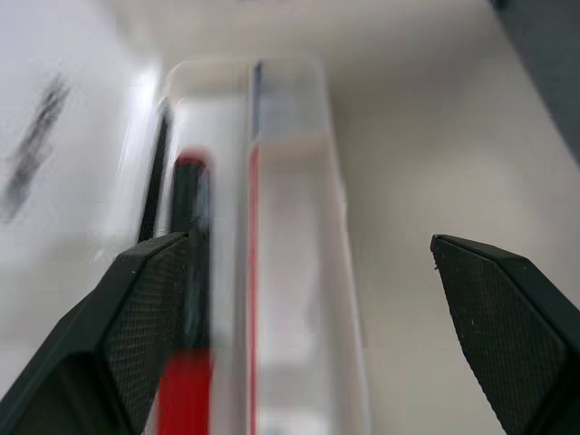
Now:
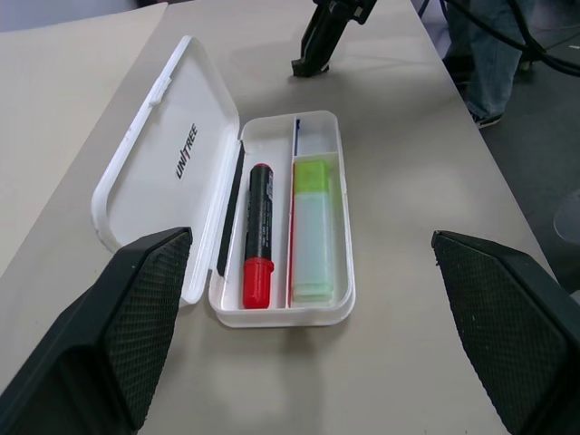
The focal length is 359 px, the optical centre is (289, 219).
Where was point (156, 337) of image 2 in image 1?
on the gripper
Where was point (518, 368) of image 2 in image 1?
on the gripper
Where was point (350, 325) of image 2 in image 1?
out of view
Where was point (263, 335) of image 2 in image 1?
out of view
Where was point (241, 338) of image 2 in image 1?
out of view
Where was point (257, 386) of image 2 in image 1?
out of view
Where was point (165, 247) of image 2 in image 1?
on the gripper
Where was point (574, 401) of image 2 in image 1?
on the gripper
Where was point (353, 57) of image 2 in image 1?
out of view
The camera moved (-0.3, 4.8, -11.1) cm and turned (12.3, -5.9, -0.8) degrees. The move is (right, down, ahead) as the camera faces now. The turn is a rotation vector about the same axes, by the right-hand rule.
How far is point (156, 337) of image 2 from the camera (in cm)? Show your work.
Match in image 1: it moves with the camera, so can't triangulate
Depth by eye ≈ 7.6 cm
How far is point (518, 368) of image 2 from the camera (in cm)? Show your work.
Match in image 1: it moves with the camera, so can't triangulate
Depth by eye ≈ 6.6 cm
